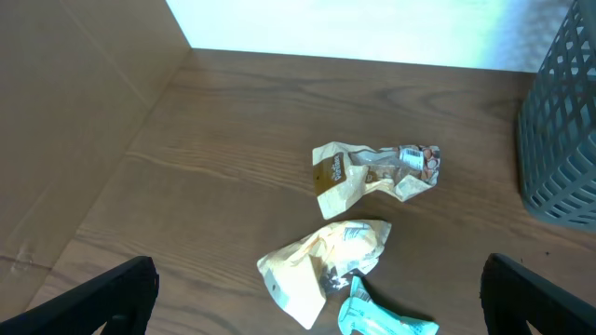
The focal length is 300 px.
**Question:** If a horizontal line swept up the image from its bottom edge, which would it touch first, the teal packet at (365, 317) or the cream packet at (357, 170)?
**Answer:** the teal packet

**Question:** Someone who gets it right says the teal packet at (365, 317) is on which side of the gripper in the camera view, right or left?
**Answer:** right

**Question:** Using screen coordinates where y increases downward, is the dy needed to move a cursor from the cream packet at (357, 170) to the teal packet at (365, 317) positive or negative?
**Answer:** positive

